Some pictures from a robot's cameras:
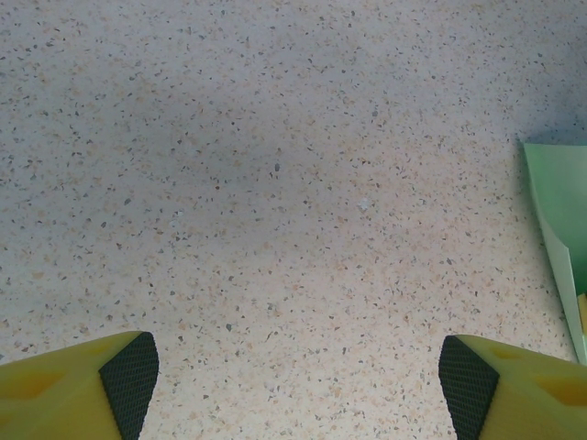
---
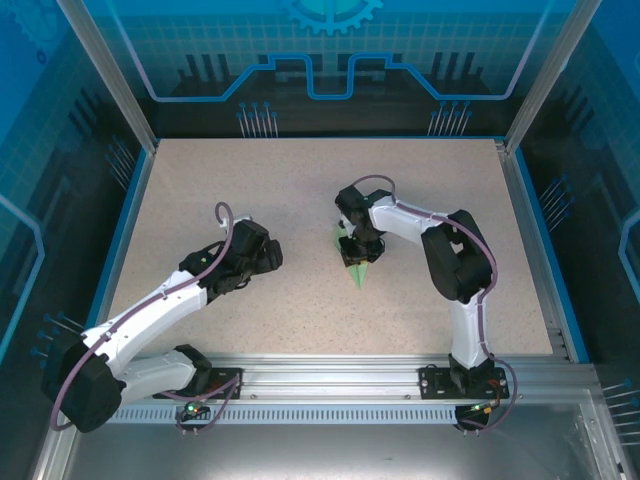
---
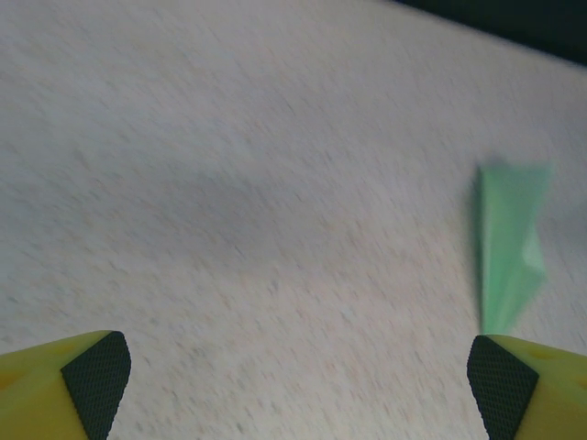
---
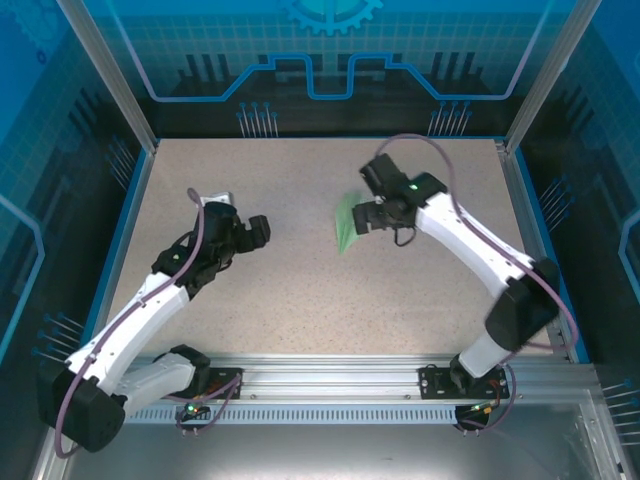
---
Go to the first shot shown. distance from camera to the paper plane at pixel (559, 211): 28cm.
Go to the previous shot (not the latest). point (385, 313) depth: 31cm.
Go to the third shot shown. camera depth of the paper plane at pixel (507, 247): 37cm.
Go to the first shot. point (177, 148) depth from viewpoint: 23cm.
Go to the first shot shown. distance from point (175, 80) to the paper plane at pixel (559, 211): 30cm.
